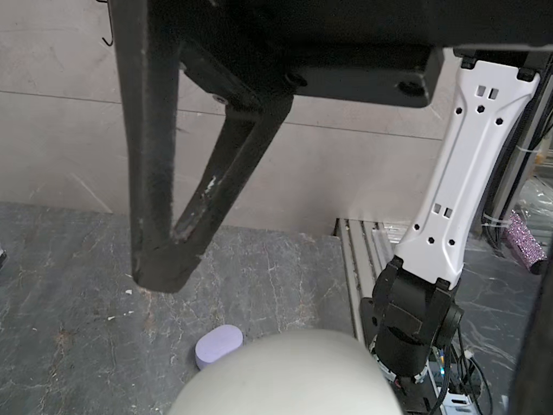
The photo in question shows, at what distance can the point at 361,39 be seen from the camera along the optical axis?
4.04 inches

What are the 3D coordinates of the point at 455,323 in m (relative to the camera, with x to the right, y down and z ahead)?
(0.181, 0.109, 0.360)

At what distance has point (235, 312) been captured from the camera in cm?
51.1

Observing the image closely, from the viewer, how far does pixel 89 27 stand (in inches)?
23.37

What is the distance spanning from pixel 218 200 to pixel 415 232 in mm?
291

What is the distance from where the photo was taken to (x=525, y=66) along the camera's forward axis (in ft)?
0.954

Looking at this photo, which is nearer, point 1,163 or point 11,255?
point 11,255

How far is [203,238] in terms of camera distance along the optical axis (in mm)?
110

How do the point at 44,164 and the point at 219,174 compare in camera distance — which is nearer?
the point at 219,174

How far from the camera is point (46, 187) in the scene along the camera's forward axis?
29.21 inches

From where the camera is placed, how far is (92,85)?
639 millimetres

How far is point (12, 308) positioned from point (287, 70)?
1.752 ft

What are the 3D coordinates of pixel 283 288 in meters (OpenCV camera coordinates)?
(0.012, 0.114, 0.558)

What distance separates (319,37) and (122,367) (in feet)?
1.430

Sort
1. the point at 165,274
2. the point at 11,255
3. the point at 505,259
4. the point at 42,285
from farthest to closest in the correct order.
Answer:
1. the point at 505,259
2. the point at 11,255
3. the point at 42,285
4. the point at 165,274

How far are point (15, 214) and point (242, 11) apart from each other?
72.4 cm

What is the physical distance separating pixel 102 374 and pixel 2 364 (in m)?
0.113

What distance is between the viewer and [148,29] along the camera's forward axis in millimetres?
84

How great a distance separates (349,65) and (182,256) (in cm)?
7.1

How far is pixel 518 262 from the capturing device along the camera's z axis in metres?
0.649

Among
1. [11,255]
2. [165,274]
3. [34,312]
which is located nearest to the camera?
[165,274]

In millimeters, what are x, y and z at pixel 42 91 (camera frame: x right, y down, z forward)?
(-408, -191, 649)

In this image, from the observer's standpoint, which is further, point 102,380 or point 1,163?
point 1,163
